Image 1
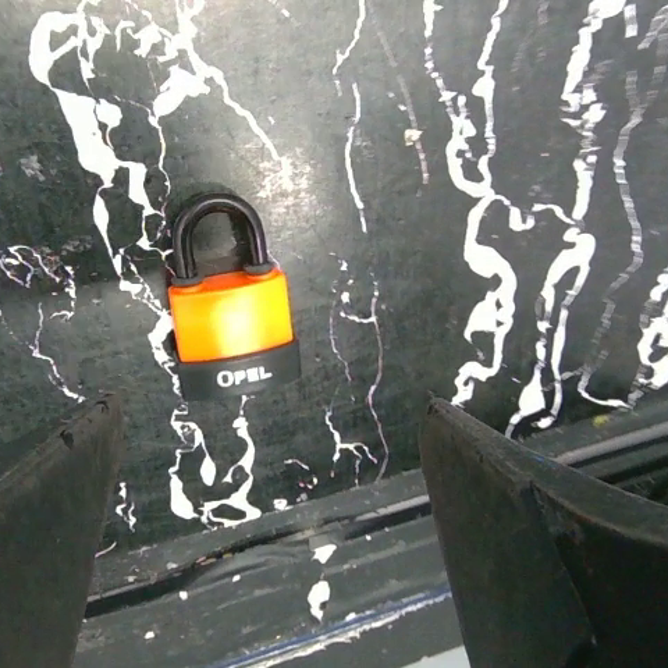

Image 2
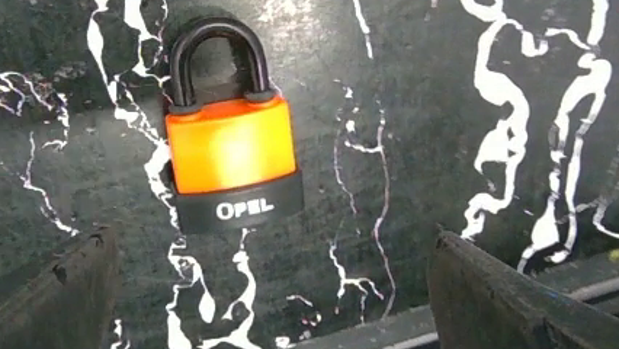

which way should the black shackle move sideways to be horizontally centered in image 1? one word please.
right

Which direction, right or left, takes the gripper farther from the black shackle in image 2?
right

